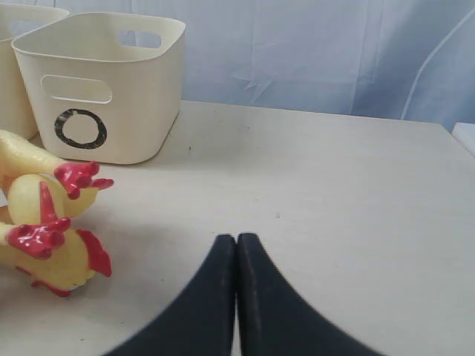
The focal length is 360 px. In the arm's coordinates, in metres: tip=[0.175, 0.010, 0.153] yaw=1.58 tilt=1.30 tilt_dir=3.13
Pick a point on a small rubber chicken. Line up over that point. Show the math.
Small rubber chicken: pixel (60, 256)
Spot straight below the gripper: below the image
Offset right in the image ~ -0.125 m
Offset up in the image ~ 0.117 m
Image right, in the arm's axes = (cos(yaw), sin(yaw)) = (cos(1.58), sin(1.58)) = (-0.009, 1.000)
Image up, in the arm's axes = (-sin(yaw), cos(yaw)) = (-1.000, -0.009)
Move = offset right * image right + offset up * image up = -0.125 * (-0.009, 1.000) + 0.117 * (-1.000, -0.009) = (-0.116, -0.126) m
New position = tip + move = (0.175, 0.010) + (-0.116, -0.126) = (0.059, -0.116) m
Distance to move = sqrt((-0.116)**2 + (-0.126)**2) = 0.171 m
Already lined up (within 0.02 m)? 0.171 >= 0.02, so no
